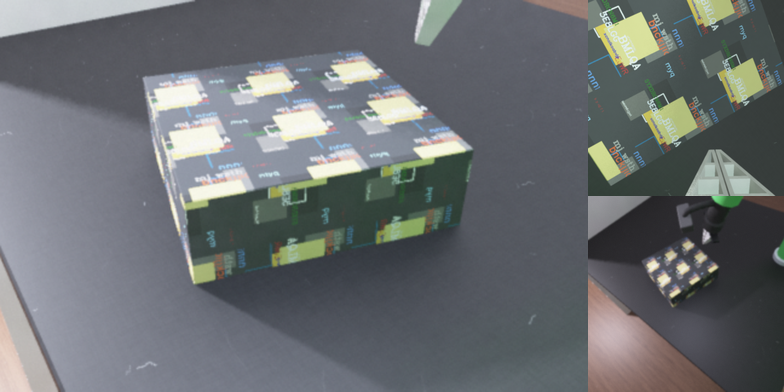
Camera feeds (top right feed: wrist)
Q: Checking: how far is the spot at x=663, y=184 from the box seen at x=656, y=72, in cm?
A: Somewhere around 15.7 cm.
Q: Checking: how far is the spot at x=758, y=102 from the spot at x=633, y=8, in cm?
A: Somewhere around 20.3 cm.
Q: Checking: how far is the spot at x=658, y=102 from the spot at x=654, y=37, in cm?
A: Somewhere around 5.5 cm.
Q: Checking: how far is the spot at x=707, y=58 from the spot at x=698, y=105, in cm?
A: Somewhere around 4.4 cm.
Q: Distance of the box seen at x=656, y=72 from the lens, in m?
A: The camera is 0.180 m from the box seen at x=656, y=72.
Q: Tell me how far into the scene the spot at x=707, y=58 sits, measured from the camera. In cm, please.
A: Roughly 19.2 cm from the viewpoint.
